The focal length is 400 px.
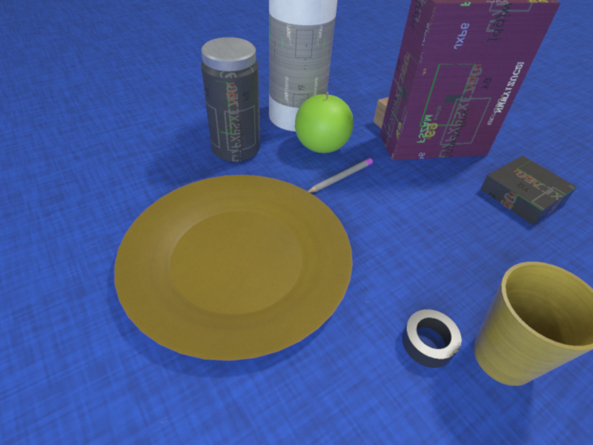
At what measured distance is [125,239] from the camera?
42.9cm

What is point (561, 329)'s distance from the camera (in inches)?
13.54

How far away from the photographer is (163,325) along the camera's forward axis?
366 mm

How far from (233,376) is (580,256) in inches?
16.14

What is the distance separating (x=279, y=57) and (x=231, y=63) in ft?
0.368

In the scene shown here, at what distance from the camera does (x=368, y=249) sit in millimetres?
459

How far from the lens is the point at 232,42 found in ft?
1.574

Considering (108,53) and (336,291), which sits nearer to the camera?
(336,291)

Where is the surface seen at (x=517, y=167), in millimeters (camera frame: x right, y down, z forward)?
(293, -72, 535)

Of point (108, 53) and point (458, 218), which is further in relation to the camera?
point (108, 53)

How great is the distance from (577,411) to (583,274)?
166 mm

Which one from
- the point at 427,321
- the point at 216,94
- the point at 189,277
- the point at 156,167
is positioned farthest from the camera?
the point at 156,167

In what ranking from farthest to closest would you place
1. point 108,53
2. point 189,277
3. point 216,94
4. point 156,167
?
point 108,53, point 156,167, point 216,94, point 189,277

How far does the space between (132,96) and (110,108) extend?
45mm

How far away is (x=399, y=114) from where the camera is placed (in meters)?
0.538

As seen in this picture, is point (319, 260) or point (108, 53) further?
point (108, 53)

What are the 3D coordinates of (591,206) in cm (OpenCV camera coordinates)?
(38.5, -2.1, 52.8)

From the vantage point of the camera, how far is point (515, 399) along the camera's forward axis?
0.350m

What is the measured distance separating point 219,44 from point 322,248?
0.875 feet

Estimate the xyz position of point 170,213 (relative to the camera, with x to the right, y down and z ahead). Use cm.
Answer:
(-14.5, -1.1, 46.6)

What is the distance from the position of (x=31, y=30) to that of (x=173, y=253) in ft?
2.286

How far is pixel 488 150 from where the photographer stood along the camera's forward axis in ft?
1.928

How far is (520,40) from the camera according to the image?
1.542 ft
